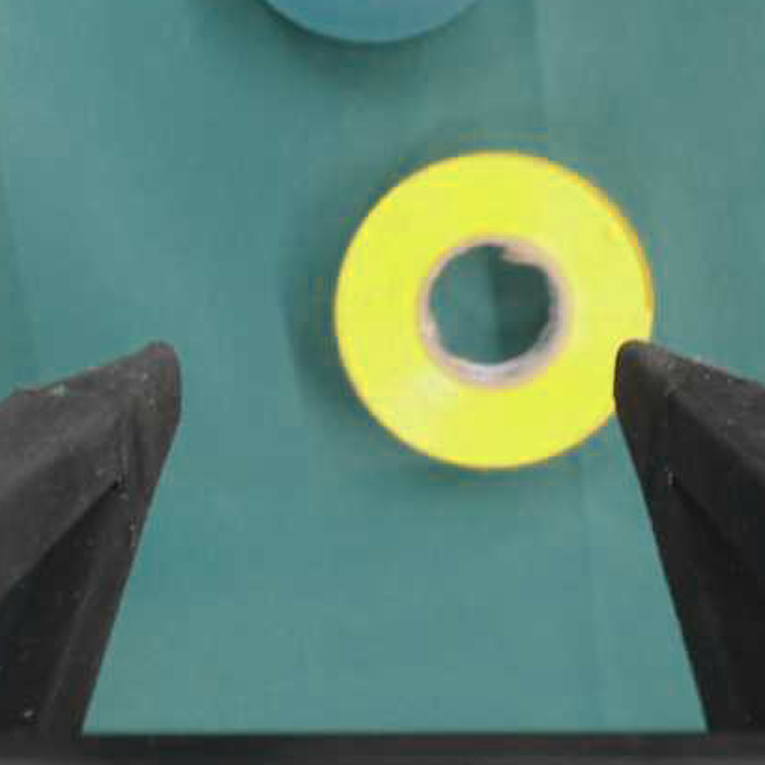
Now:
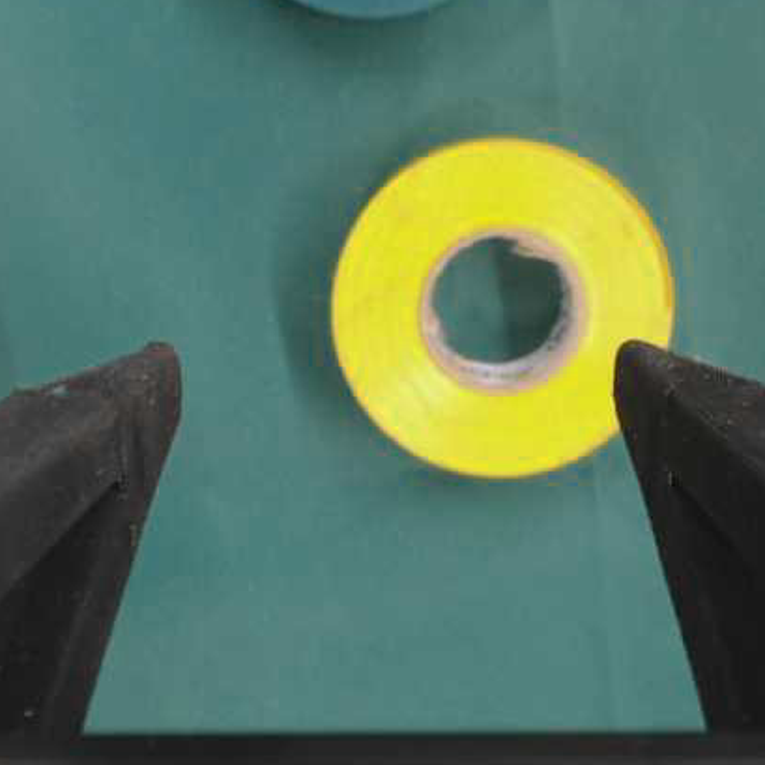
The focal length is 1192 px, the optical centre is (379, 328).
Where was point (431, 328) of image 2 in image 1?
[428, 329]
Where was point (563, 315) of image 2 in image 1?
[551, 317]
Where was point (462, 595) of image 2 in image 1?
[458, 585]
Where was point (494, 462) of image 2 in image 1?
[487, 455]
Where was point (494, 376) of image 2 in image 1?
[486, 375]
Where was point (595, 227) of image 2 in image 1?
[580, 234]
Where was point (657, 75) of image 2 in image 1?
[637, 96]
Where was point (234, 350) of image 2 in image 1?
[244, 353]
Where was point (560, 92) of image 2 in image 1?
[547, 111]
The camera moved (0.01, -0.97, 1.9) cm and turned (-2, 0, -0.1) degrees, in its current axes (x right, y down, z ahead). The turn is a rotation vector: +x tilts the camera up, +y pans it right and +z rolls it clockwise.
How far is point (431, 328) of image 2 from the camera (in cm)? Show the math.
Match in image 1: (428, 329)
Lens distortion: small
Corrected for the turn = (428, 329) rotated by (2, 0, 0.1) degrees = (428, 287)
Shift in y = 287 - 328 = -41 px
Pixels from centre = 287 - 328 = -41 px
Depth = (focal length × move down - pixels from centre × move ahead) / shift = (1192 × (-0.97) - (-41) × 1.9) / (-41) = (-1156.24 - (-77.9)) / (-41) = -1078.34 / (-41) = 26.3 cm
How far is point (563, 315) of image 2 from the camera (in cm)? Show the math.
Match in image 1: (551, 317)
Lens distortion: small
Corrected for the turn = (551, 317) rotated by (2, 0, 0.1) degrees = (551, 276)
Shift in y = 276 - 315 = -39 px
Pixels from centre = 276 - 328 = -52 px
Depth = (focal length × move down - pixels from centre × move ahead) / shift = (1192 × (-0.97) - (-52) × 1.9) / (-39) = (-1156.24 - (-98.8)) / (-39) = -1057.44 / (-39) = 27.1 cm
